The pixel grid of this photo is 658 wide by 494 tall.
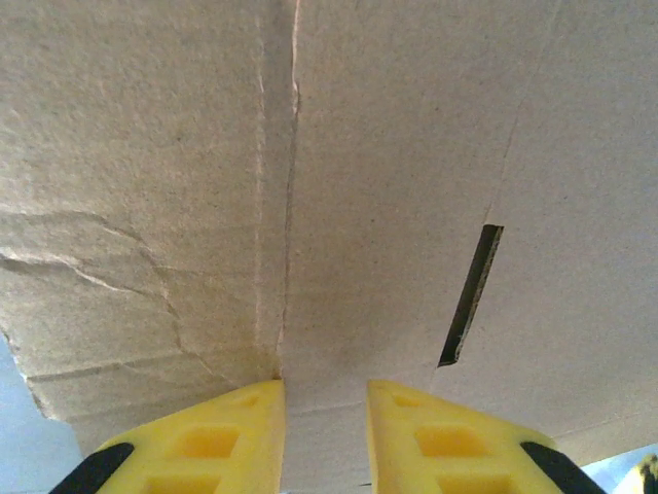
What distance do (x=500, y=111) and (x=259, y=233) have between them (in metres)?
0.05

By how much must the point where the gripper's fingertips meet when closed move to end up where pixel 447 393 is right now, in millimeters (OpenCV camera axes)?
(34, 6, 21)

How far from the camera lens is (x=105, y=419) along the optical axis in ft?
0.27

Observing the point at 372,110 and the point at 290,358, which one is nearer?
the point at 372,110

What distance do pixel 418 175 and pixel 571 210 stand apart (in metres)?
0.04

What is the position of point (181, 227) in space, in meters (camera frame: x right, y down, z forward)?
(-0.022, -0.003, 0.063)

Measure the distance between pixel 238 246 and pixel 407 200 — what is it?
0.103 feet

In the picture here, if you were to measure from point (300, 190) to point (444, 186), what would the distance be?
0.090ft

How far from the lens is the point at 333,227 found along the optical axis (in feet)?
0.23

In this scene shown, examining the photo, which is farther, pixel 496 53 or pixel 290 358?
pixel 290 358

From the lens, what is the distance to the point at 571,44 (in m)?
0.07

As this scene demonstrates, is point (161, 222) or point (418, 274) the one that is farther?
point (418, 274)

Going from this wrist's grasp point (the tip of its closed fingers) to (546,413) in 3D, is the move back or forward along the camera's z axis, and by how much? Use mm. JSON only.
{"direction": "forward", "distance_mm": 47}

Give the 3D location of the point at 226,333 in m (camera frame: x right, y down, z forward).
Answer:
(-0.019, 0.017, 0.078)

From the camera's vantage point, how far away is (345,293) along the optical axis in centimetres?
8.1

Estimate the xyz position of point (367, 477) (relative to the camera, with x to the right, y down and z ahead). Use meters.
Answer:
(0.015, 0.075, 0.131)

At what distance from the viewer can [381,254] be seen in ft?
0.26

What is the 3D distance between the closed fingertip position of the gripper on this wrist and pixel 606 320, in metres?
0.09

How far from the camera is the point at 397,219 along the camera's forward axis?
0.07 m

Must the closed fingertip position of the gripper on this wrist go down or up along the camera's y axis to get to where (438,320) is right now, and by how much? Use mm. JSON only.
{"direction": "up", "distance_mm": 18}

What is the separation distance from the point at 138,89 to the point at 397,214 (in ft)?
0.15

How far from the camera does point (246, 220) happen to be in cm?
6.6

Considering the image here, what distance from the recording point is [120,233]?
0.200 feet

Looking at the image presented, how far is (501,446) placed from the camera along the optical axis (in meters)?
0.06

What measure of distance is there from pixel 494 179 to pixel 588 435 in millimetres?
149
